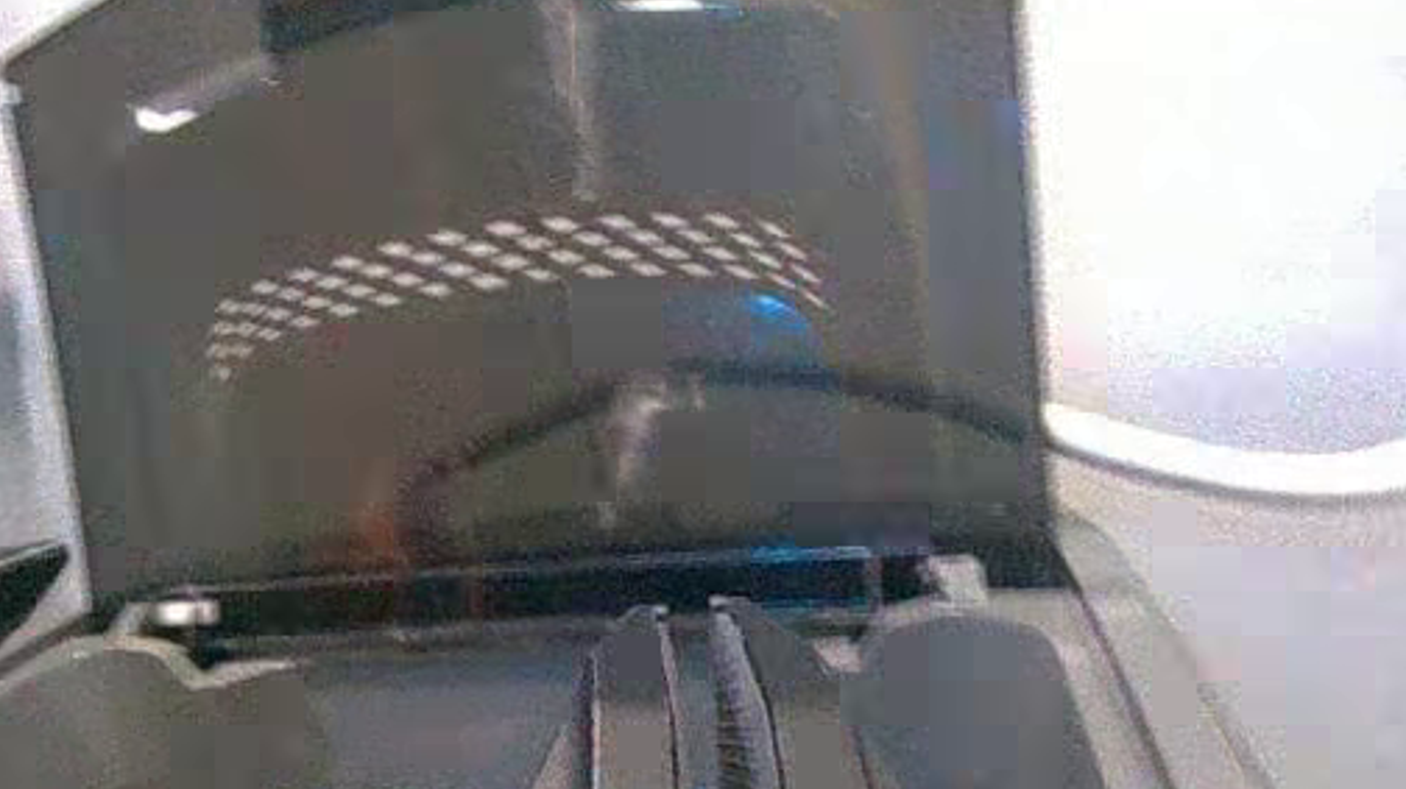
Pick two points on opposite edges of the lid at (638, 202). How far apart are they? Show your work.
Actual size ≈ 40.5 cm
Edges: (40, 242), (1022, 177)
Apparent size = sqrt((1022 - 40)^2 + (242 - 177)^2) = 984 px
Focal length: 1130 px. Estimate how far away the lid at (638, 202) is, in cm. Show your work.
Distance = focal length * actual size / apparent size = 1130 * 40.5 / 984 = 46.5 cm
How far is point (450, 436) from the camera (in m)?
0.48
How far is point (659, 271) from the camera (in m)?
0.44
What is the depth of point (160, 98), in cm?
46.7
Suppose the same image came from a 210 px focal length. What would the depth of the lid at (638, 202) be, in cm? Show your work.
Distance = focal length * actual size / apparent size = 210 * 40.5 / 984 = 8.6 cm
